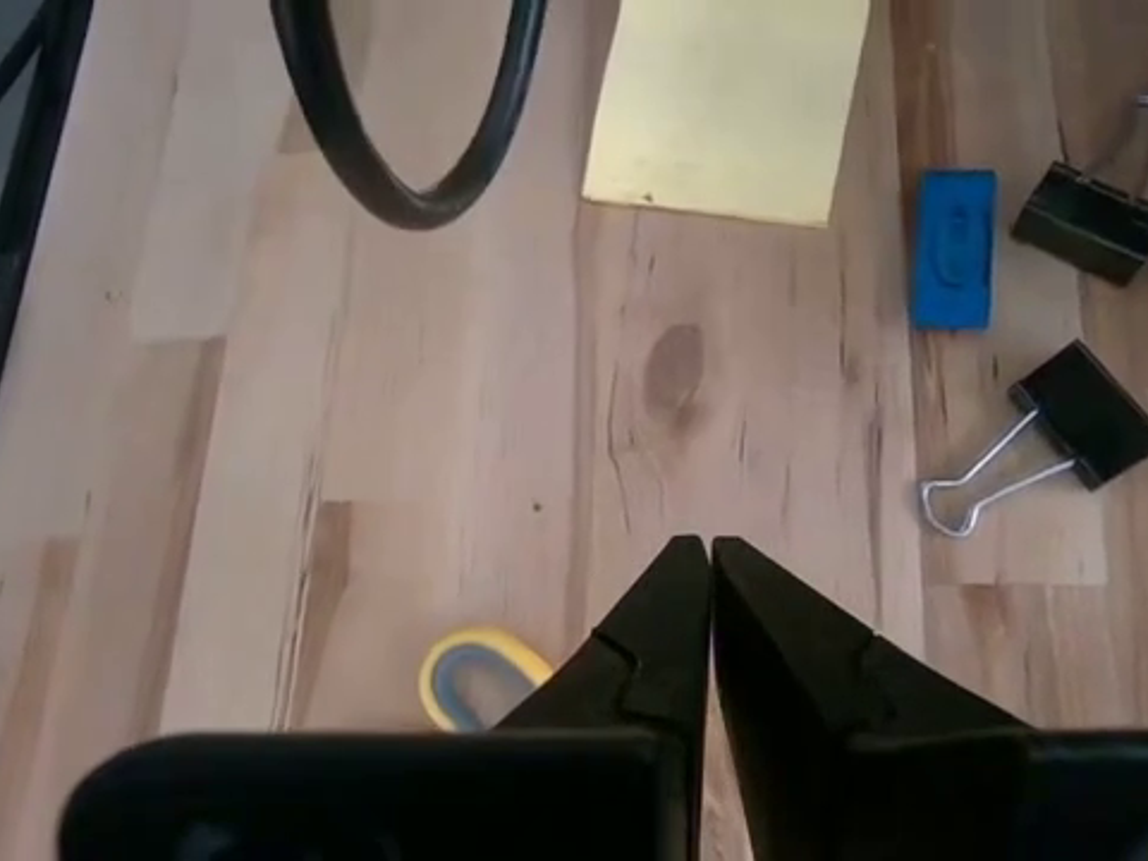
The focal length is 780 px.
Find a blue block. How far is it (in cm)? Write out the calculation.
Pixel: (953, 247)
Opposite edges: (914, 247), (993, 252)
Apparent span = sqrt((993 - 914)^2 + (252 - 247)^2) = 79 px
Real span: about 2.0 cm
Distance from the camera = focal length * real span / apparent span = 780 * 2.0 / 79 = 19.7 cm
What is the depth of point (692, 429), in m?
0.219
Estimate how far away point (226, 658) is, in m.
0.232
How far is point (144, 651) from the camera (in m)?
0.239
